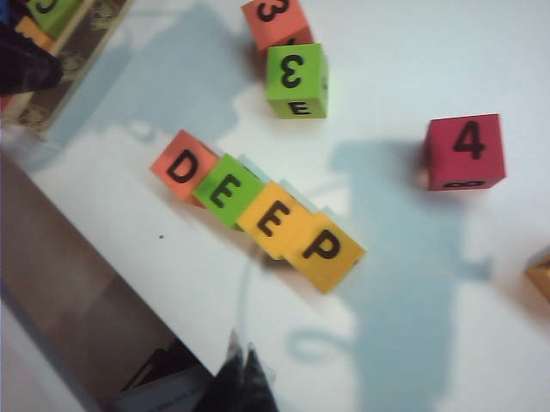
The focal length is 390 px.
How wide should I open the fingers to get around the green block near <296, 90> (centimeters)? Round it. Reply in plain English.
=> From the image, the width of the green block near <296, 90> is estimated at 6 cm.
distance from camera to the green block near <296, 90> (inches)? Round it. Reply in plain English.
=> Measured from the camera, the green block near <296, 90> is 14 in away.
